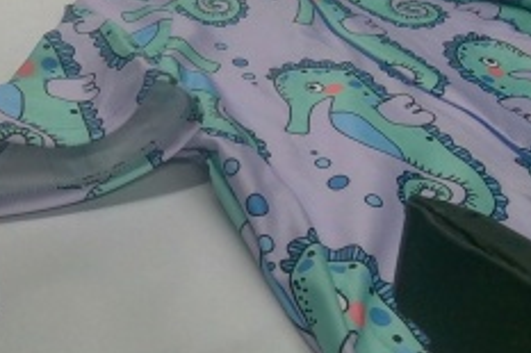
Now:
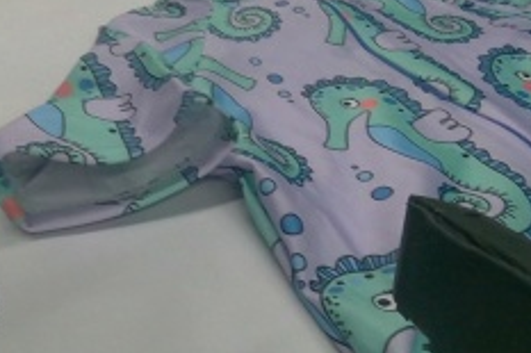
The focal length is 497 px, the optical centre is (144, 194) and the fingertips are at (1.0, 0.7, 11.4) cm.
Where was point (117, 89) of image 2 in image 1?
[81, 69]
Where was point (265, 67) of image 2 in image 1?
[231, 51]
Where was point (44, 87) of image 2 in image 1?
[5, 66]
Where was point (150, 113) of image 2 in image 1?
[113, 93]
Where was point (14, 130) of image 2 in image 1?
out of view
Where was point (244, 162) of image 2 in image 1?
[211, 142]
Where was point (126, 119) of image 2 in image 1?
[89, 100]
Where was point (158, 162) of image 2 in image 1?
[122, 145]
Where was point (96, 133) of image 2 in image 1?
[57, 114]
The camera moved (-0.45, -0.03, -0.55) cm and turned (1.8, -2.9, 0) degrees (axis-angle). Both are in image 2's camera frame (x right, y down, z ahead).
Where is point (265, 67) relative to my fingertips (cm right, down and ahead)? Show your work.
Match in image 1: (231, 51)
Lens distortion: small
Corrected for the turn = (231, 51) rotated by (-1.8, 2.9, 0) degrees = (256, 66)
Shift in x = 256 - 265 = -9 px, too small to triangulate
Depth by eye ≈ 27.5 cm
Right of the camera = (x - centre x) · depth / focal length = (265 - 144) · 27.5 / 497 = 6.7 cm
Down from the camera = (y - centre y) · depth / focal length = (67 - 194) · 27.5 / 497 = -7.0 cm
Offset = (right, down, depth) - fingertips = (6.7, -7.0, 27.5) - (1.0, 0.7, 11.4) = (5.7, -7.7, 16.1) cm
Between the fingers? no
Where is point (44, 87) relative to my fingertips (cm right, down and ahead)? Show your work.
Match in image 1: (5, 66)
Lens distortion: small
Corrected for the turn = (5, 66) rotated by (-1.8, 2.9, 0) degrees = (33, 84)
Shift in x = 33 - 44 = -11 px
Pixels from centre = 33 - 144 = -111 px
Depth = (focal length · move right - pixels from centre · move ahead) / shift = (497 · (-0.45) - (-111) · (-0.55)) / (-11) = (-223.65 - 61.05) / (-11) = -284.7 / (-11) = 25.9 cm
Right of the camera = (x - centre x) · depth / focal length = (44 - 144) · 25.9 / 497 = -5.2 cm
Down from the camera = (y - centre y) · depth / focal length = (87 - 194) · 25.9 / 497 = -5.6 cm
Offset = (right, down, depth) - fingertips = (-5.2, -5.6, 25.9) - (1.0, 0.7, 11.4) = (-6.2, -6.3, 14.5) cm
Between the fingers? no
